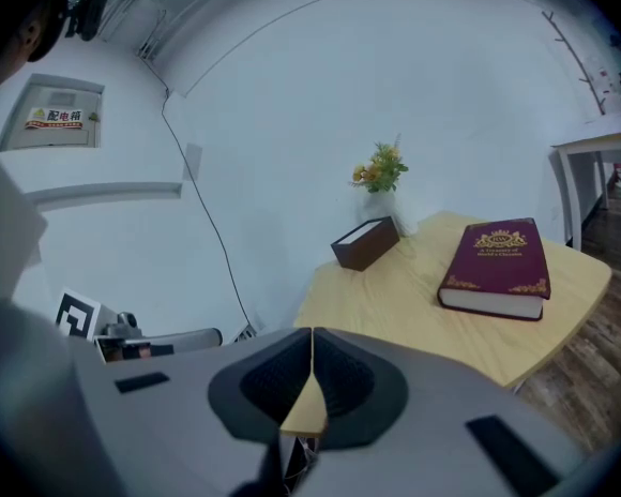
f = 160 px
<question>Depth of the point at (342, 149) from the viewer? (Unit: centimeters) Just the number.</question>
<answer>58.1</answer>
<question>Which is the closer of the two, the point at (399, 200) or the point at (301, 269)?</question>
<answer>point at (399, 200)</answer>
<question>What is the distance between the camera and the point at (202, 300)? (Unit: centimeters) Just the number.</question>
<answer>65.4</answer>
